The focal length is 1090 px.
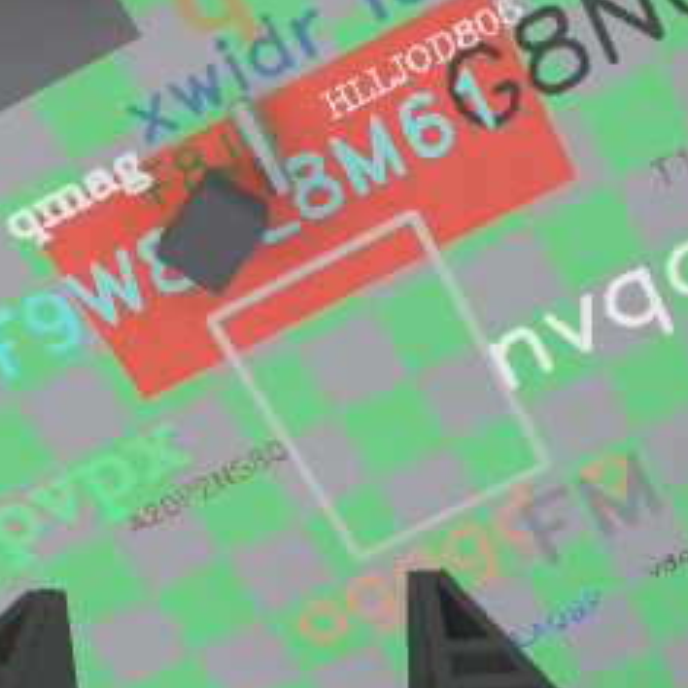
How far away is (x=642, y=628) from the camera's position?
16.23 inches

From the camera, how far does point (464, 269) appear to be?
34.6 cm

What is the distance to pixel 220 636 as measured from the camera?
399 mm

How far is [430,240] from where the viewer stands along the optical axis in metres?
0.341

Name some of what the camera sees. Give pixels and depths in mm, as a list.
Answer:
- block [214,231]: 313 mm

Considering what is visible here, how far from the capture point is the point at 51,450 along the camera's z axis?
36.2cm
